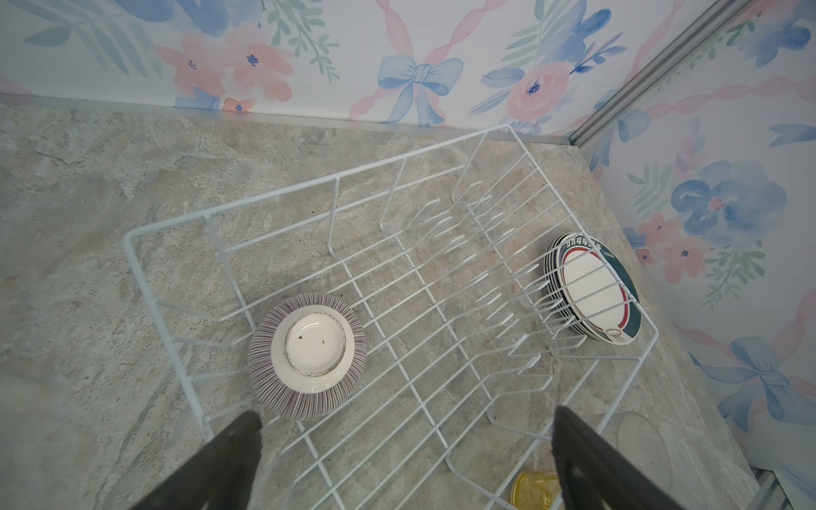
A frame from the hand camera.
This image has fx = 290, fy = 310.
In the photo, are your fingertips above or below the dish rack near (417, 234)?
below

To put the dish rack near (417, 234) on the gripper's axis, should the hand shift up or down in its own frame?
down

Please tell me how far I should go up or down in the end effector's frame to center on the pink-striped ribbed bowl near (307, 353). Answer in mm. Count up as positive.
-81

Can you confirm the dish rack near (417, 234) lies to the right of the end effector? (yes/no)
yes

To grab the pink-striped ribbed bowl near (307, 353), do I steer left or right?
left

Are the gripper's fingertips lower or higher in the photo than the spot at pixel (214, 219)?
lower

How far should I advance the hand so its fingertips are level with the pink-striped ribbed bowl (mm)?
119

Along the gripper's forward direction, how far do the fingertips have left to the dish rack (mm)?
333

